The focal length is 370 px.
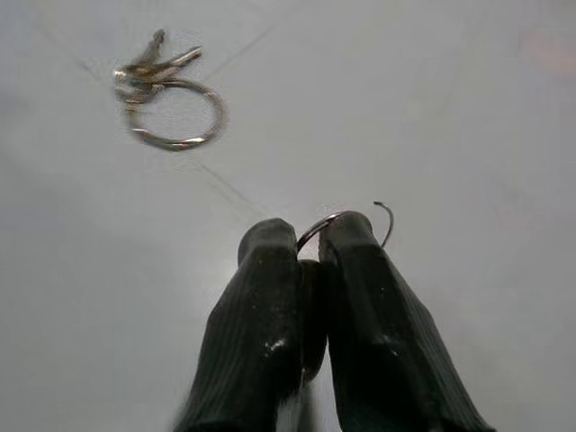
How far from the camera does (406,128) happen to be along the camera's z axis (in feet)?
0.596

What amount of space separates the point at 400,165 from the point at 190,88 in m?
0.104

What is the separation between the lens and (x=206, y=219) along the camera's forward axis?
0.137 meters

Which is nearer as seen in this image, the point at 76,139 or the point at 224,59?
the point at 76,139

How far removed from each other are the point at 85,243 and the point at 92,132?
0.169 ft

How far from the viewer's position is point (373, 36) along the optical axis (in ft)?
0.721

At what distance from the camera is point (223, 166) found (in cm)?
15.1

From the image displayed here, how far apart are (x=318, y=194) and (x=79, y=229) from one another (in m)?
0.089

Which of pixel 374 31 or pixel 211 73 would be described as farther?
pixel 374 31

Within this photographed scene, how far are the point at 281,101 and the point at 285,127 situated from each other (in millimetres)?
17

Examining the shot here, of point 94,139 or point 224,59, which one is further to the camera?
point 224,59

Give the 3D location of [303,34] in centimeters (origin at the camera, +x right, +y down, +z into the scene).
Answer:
(0.9, -10.1, 20.9)

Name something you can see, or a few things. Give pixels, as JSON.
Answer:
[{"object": "thin wire hook", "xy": [391, 218]}]

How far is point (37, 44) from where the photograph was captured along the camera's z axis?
17.2cm

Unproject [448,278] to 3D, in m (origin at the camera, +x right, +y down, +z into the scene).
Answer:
(0.061, 0.025, 0.138)

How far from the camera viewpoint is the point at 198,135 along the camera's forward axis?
0.517 feet

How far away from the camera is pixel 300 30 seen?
210 mm

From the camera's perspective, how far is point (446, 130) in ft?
0.609
